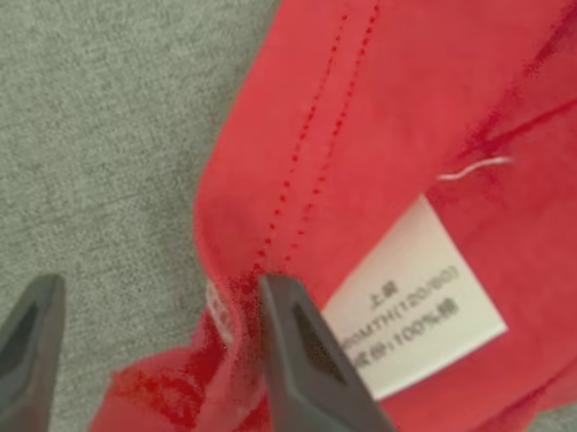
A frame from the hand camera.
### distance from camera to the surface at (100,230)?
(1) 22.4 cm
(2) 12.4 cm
(2) 12.4 cm

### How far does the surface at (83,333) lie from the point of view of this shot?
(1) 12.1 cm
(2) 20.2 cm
(1) 12.1 cm

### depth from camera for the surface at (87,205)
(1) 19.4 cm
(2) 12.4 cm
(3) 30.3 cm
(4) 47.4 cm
(2) 12.4 cm

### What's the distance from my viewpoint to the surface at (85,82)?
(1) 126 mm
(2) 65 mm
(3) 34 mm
(1) 126 mm

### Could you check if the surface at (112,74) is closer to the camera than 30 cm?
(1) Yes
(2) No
(1) Yes

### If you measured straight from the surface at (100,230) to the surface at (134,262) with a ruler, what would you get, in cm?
0.9 cm

